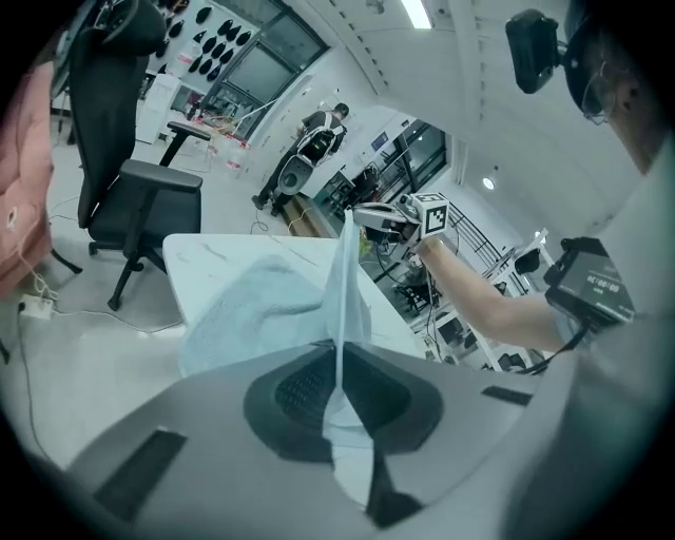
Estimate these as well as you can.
What is the distance between the camera and the spot at pixel column 308, row 216 in m?
2.36 metres.
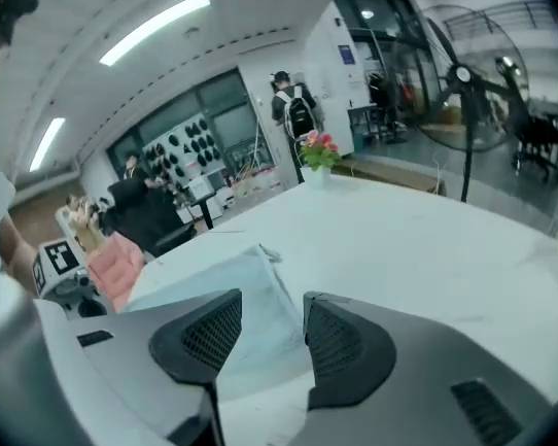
What is the distance between the camera and the spot at pixel column 206, row 146 in m?
2.84 metres.
